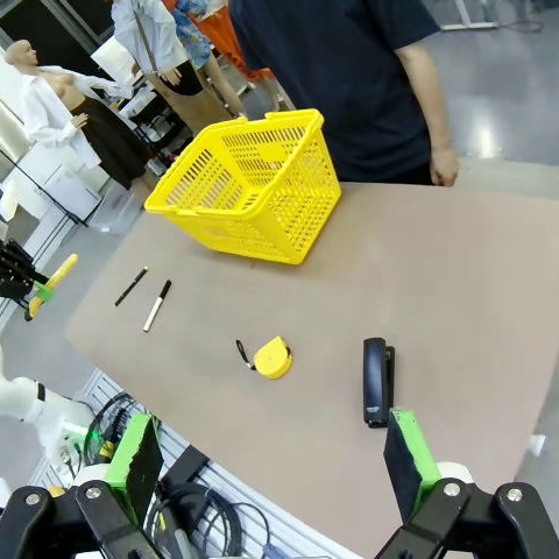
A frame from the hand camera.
**Question:** If the black stapler were pushed to the left in the image, would it end up nearer the photo's centre? Format: JSON
**Answer:** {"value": "yes"}

**Question:** For someone facing the lens head-on, which arm, left or right, could reach the black stapler without crossing their body? Format: JSON
**Answer:** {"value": "left"}

